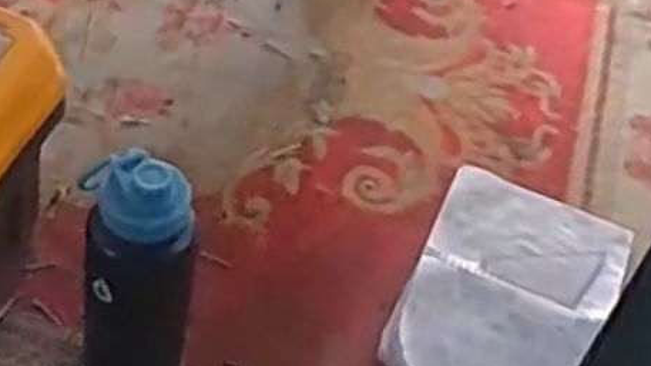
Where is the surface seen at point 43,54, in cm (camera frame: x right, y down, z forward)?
(-25.3, -11.6, 87.0)

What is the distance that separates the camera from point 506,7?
141.9 centimetres

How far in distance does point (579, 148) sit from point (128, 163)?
26.67 inches

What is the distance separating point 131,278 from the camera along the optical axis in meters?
0.818

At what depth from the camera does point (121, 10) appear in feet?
4.281

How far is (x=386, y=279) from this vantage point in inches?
42.28

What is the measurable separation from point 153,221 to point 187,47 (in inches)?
23.09

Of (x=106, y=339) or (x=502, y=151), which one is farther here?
(x=502, y=151)

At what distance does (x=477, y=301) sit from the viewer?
106.8 cm

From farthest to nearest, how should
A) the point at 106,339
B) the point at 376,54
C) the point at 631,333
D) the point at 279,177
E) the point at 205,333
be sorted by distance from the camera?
1. the point at 376,54
2. the point at 279,177
3. the point at 205,333
4. the point at 106,339
5. the point at 631,333

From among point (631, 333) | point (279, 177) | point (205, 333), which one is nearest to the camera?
point (631, 333)

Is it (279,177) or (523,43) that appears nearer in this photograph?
(279,177)

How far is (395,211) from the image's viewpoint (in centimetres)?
114.4

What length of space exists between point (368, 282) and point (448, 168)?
205 mm

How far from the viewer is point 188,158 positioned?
1.151 metres

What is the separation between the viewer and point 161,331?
845mm

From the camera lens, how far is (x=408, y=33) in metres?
1.346

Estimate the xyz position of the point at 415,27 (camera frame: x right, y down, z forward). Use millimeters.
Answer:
(116, -206, 1353)

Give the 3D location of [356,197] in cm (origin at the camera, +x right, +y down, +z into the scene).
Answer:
(3.4, 1.6, 115.4)

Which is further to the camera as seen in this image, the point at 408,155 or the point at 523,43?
the point at 523,43

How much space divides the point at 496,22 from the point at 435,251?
426mm

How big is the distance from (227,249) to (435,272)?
22.1 centimetres

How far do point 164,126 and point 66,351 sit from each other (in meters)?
0.334
